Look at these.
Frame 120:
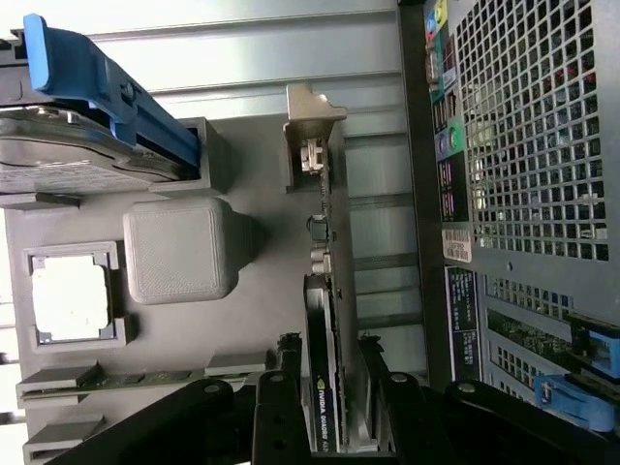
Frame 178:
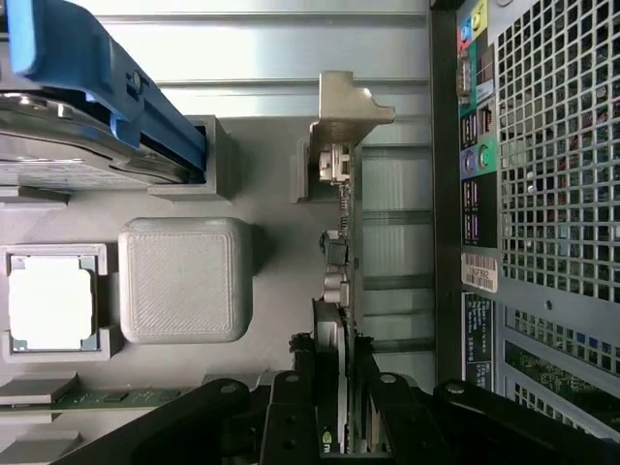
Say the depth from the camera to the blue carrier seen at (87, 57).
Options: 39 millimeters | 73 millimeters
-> 73 millimeters
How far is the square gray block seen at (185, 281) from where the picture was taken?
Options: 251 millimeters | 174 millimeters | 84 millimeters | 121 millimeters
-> 84 millimeters
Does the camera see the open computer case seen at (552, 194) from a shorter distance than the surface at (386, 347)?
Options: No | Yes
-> Yes
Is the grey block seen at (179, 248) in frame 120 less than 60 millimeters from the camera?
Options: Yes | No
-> No
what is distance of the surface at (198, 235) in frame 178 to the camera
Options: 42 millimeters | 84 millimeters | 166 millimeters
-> 84 millimeters
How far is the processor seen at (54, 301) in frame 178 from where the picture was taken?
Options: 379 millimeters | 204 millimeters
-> 204 millimeters
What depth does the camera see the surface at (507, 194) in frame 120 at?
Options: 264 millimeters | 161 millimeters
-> 161 millimeters
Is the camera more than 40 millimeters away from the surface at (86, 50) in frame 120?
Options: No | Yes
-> Yes
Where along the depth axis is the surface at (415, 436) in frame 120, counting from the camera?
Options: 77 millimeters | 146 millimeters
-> 77 millimeters
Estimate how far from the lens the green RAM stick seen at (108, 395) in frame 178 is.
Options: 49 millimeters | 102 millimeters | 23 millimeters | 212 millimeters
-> 212 millimeters
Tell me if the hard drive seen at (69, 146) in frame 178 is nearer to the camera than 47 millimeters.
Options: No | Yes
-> No
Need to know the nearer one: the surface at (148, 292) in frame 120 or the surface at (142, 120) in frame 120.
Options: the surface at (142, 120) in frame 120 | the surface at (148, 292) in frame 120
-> the surface at (148, 292) in frame 120
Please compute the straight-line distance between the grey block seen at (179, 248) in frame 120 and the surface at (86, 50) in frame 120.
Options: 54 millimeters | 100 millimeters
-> 54 millimeters
